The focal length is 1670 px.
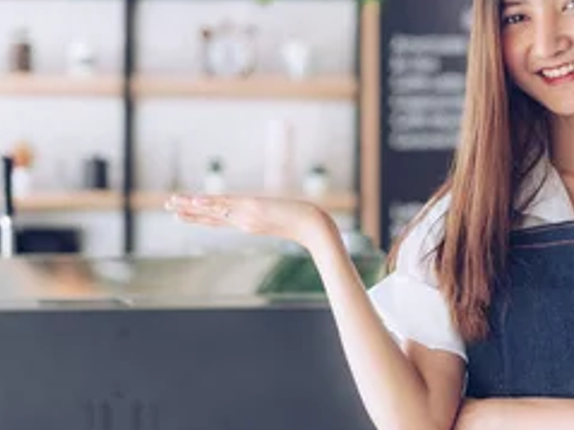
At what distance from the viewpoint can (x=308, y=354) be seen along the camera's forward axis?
247cm

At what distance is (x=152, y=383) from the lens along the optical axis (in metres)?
2.48

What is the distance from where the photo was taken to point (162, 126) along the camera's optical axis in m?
4.80

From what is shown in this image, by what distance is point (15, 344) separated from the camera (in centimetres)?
250

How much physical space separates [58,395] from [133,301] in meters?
0.18

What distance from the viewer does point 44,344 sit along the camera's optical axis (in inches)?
98.4

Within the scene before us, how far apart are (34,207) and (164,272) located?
220cm

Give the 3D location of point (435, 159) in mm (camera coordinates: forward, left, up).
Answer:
(4709, -420, 155)

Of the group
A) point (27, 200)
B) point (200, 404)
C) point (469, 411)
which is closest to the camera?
point (469, 411)

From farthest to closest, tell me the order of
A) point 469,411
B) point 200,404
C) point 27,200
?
point 27,200, point 200,404, point 469,411

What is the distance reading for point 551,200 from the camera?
5.01 feet

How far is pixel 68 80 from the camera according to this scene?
4.64 meters

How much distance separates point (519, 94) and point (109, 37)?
3.39m

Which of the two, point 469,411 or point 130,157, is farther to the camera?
point 130,157

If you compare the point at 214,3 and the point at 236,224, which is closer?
the point at 236,224

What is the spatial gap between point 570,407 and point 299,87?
3.27 metres

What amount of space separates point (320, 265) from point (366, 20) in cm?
327

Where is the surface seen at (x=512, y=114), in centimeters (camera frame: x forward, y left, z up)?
(155, -21, 9)

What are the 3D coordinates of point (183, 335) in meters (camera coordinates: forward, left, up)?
(2.49, 0.15, -0.18)

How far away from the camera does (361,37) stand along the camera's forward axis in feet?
15.5

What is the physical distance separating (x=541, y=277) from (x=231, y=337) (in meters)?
1.05

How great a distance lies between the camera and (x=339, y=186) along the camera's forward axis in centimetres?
481

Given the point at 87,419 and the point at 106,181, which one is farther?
the point at 106,181
